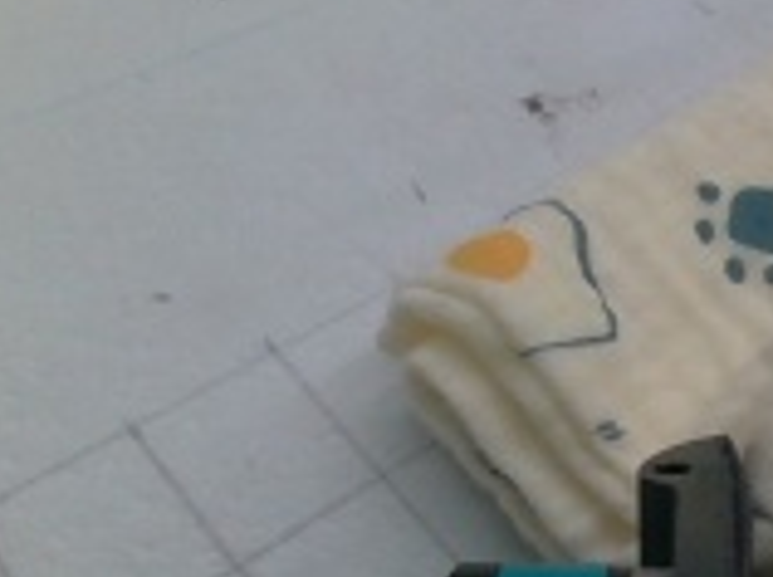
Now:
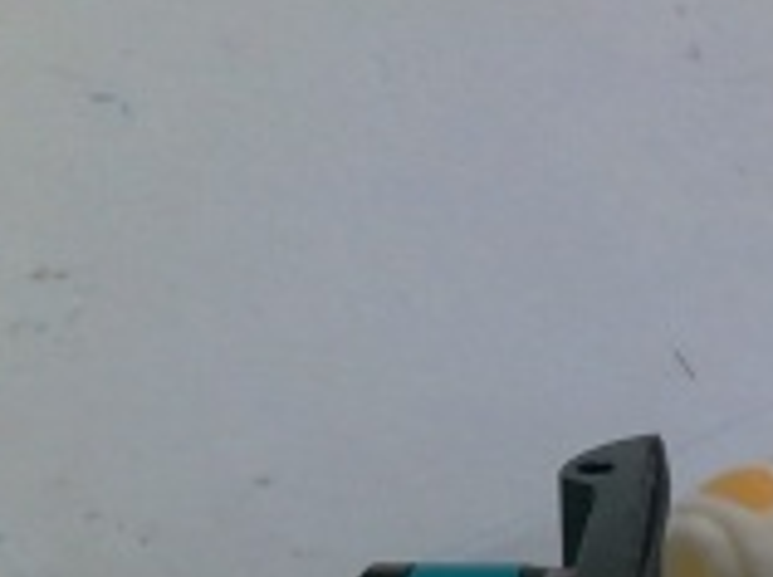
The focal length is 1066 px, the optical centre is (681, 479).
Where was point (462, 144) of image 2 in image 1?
out of view
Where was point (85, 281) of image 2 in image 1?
out of view
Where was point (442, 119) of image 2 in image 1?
out of view
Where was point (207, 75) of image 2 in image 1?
out of view
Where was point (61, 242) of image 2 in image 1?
out of view
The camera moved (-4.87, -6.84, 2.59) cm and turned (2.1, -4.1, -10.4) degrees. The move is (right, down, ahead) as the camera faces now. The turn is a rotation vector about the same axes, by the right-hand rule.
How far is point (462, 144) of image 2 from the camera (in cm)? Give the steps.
In image 1: out of view, so can't triangulate
Estimated depth ≈ 17.0 cm
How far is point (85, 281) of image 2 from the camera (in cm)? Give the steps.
In image 1: out of view, so can't triangulate
Estimated depth ≈ 14.3 cm
